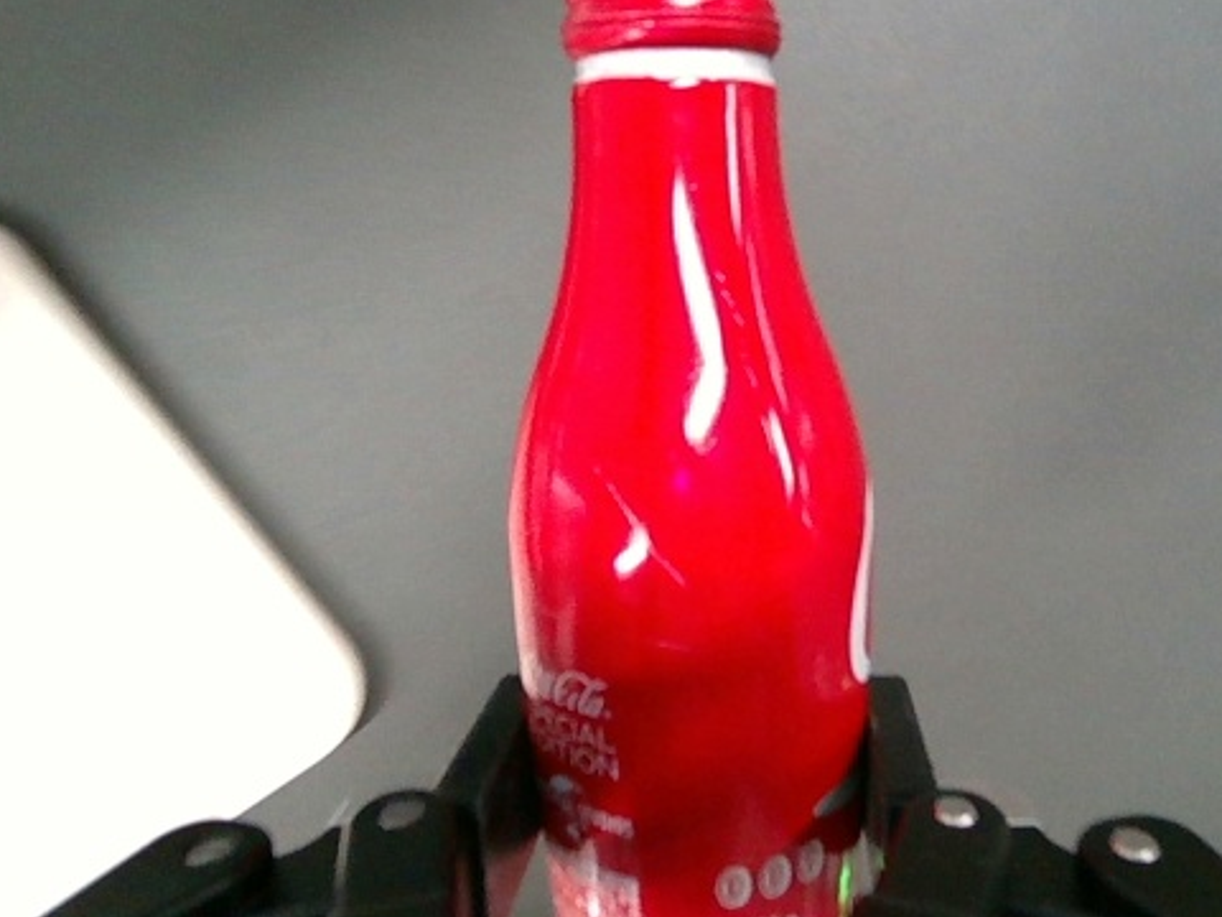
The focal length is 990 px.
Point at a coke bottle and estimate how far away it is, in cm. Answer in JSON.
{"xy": [693, 490], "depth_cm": 10.6}
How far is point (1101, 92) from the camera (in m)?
0.408
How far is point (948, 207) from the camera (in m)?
0.412
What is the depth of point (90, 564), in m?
0.401
